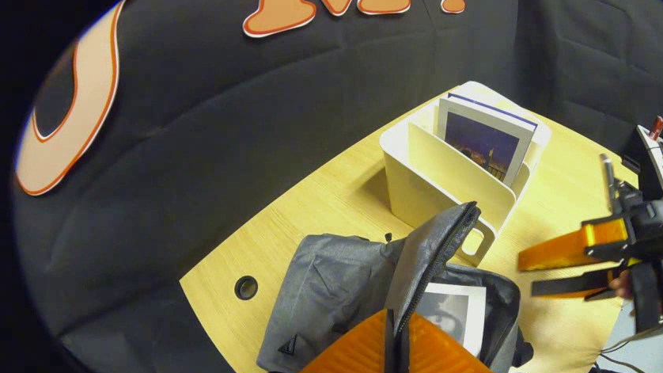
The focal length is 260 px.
Query: Which of the two, the point at (237, 74) or the point at (273, 245), is further from the camera?
1: the point at (237, 74)
2: the point at (273, 245)
Result: 2
Query: what is distance between the point at (472, 196) and the point at (455, 366)
1: 0.225 m
2: 0.738 m
3: 0.408 m
Result: 3
Query: Which one is more in the foreground, the point at (228, 279) or the point at (337, 362)?
1: the point at (337, 362)
2: the point at (228, 279)
Result: 1
Query: Estimate how far from the lens the point at (513, 108) is.
1: 0.448 m
2: 0.222 m
Result: 1
Query: From the camera's point of view, is the point at (472, 196) or the point at (455, 366) farther away?
1: the point at (455, 366)
2: the point at (472, 196)
Result: 2
